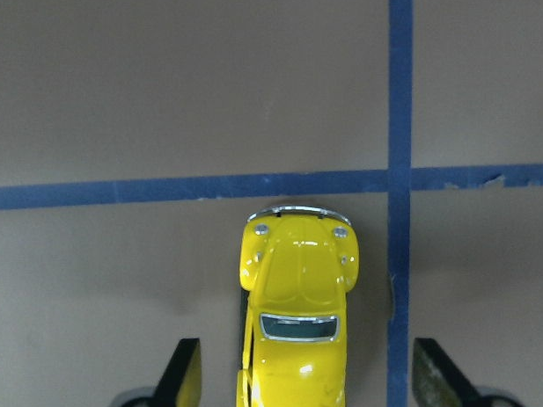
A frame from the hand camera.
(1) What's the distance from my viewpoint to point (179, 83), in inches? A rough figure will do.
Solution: 7 in
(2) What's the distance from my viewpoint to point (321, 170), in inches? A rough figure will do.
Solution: 7 in
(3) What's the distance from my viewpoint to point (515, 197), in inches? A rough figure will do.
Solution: 7 in
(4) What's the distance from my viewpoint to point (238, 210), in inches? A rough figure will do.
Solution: 7 in
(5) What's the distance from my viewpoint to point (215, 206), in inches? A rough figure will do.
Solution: 7 in
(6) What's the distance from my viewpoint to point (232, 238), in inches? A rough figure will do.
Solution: 7 in
